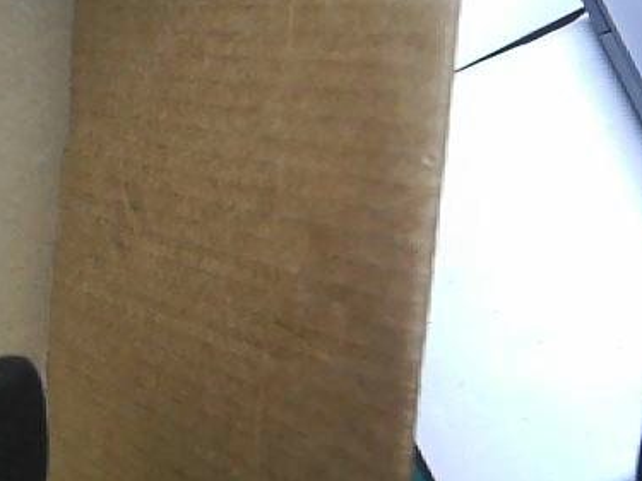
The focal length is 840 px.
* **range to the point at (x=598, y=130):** 0.243 metres
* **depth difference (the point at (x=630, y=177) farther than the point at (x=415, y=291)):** 0.120 metres
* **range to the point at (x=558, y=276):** 0.246 metres
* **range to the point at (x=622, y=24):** 0.236 metres
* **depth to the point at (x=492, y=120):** 0.238 metres
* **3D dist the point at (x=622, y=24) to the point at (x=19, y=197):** 0.170 metres
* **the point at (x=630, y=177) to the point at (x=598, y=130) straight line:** 0.017 metres
